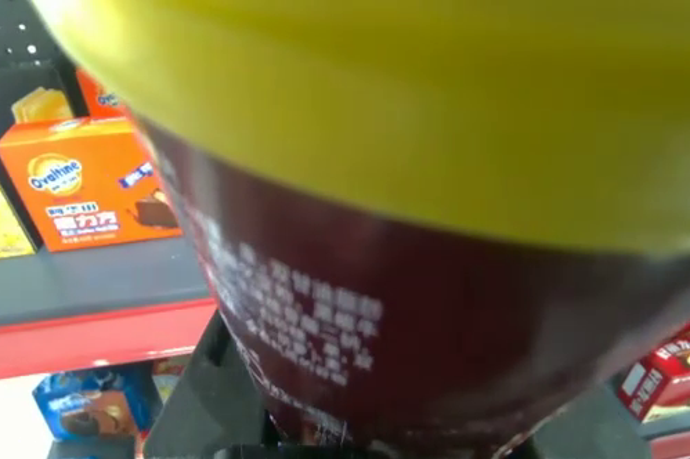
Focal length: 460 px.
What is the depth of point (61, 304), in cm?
33.2
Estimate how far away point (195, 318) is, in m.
0.339
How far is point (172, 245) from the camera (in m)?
0.383
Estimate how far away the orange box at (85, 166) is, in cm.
36.6
